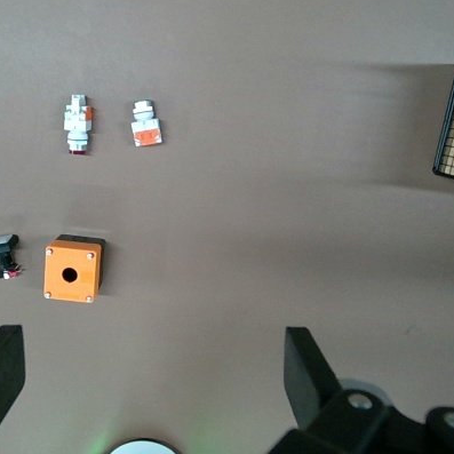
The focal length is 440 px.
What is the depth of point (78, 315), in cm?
70.0
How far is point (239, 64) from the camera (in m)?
0.629
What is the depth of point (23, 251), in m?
0.685
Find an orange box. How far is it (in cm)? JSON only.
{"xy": [72, 268], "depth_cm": 62.4}
